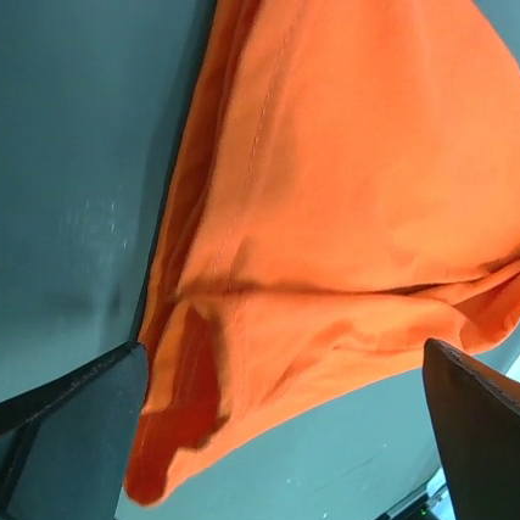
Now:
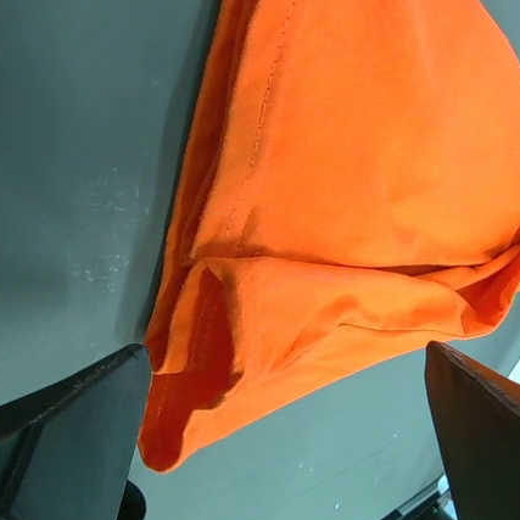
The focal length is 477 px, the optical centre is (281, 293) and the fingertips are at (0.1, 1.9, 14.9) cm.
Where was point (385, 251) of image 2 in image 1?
[381, 274]
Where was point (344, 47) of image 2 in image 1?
[343, 73]
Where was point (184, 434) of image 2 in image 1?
[168, 472]
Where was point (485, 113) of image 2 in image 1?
[488, 135]
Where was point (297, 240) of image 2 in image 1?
[290, 271]
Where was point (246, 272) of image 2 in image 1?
[234, 311]
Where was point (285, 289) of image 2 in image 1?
[276, 321]
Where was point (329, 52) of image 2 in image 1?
[327, 80]
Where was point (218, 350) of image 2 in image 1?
[204, 389]
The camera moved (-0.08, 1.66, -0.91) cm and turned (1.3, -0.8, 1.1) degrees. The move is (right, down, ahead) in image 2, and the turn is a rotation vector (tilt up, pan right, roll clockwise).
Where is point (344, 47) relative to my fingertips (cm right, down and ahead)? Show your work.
In image 1: (343, 73)
Lens distortion: small
Without the rotation = (343, 73) rotated by (-1.3, 0.8, -1.1) degrees = (345, 84)
Parallax in y = 84 - 47 = 37 px
Pixels from centre = 84 - 293 = -209 px
Depth = (focal length * move down - pixels from centre * move ahead) / parallax = (477 * 1.66 - (-209) * (-0.91)) / 37 = (791.82 - 190.19) / 37 = 601.63 / 37 = 16.3 cm
Right of the camera = (x - centre x) * depth / focal length = (344 - 281) * 16.3 / 477 = 2.2 cm
Down from the camera = (y - centre y) * depth / focal length = (47 - 293) * 16.3 / 477 = -8.4 cm
Offset = (right, down, depth) - fingertips = (2.2, -8.4, 16.3) - (0.1, 1.9, 14.9) = (2.1, -10.3, 1.4) cm
Between the fingers? no
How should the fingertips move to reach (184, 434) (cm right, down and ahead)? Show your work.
In image 1: (168, 472)
Lens distortion: small
Without the rotation = (168, 472) rotated by (-1.3, 0.8, -1.1) degrees = (178, 486)
Parallax in y = 486 - 434 = 52 px
Pixels from centre = 486 - 293 = 193 px
Depth = (focal length * move down - pixels from centre * move ahead) / parallax = (477 * 1.66 - 193 * (-0.91)) / 52 = (791.82 - (-175.63)) / 52 = 967.45 / 52 = 18.6 cm
Right of the camera = (x - centre x) * depth / focal length = (184 - 281) * 18.6 / 477 = -3.8 cm
Down from the camera = (y - centre y) * depth / focal length = (434 - 293) * 18.6 / 477 = 5.5 cm
Offset = (right, down, depth) - fingertips = (-3.8, 5.5, 18.6) - (0.1, 1.9, 14.9) = (-3.9, 3.6, 3.7) cm
Between the fingers? no
